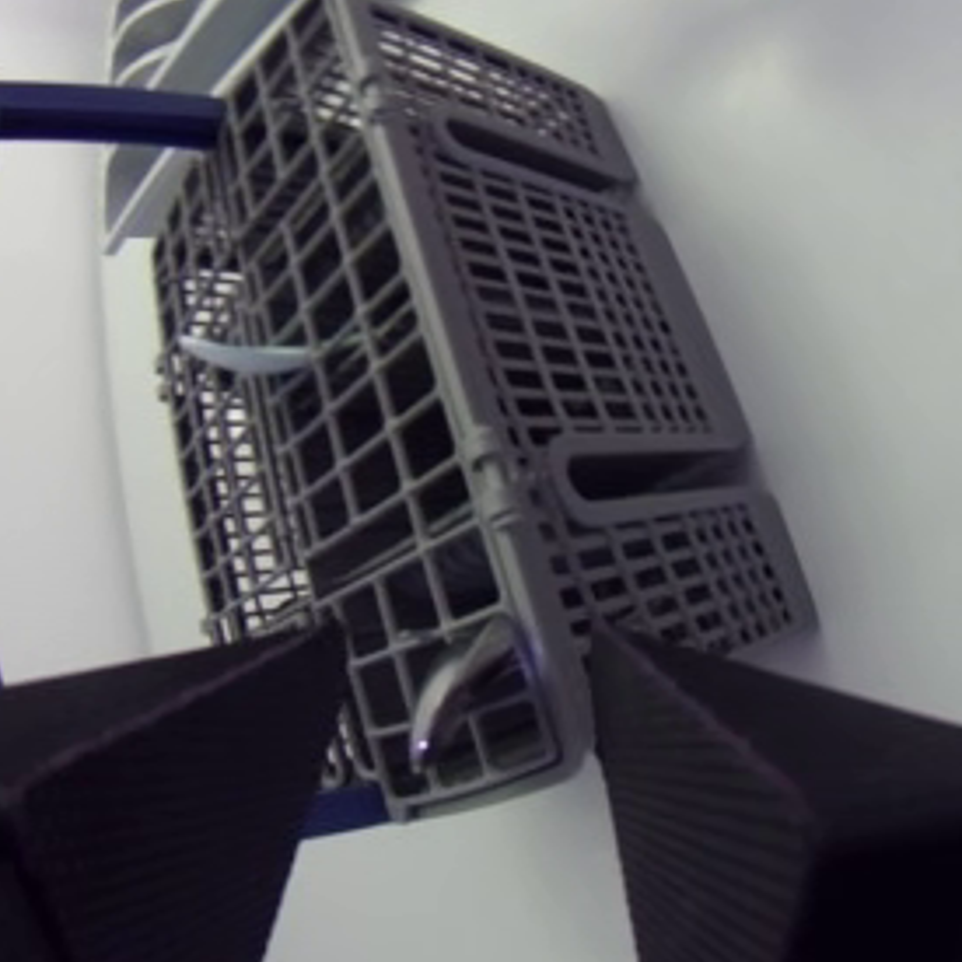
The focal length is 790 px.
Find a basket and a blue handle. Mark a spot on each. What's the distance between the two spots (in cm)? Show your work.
Basket: at (477, 470), depth ≈ 15.1 cm
Blue handle: at (26, 110), depth ≈ 18.9 cm
Gap in the image plane ≈ 17.0 cm
Depth gap = 18.9 - 15.1 = 3.8 cm
Straight-line distance = √(gap in the image plane² + depth gap²) = √(17.0² + 3.8²) = 17.4 cm
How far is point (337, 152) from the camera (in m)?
0.188
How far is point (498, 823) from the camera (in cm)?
32.1
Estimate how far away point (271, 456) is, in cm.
21.0
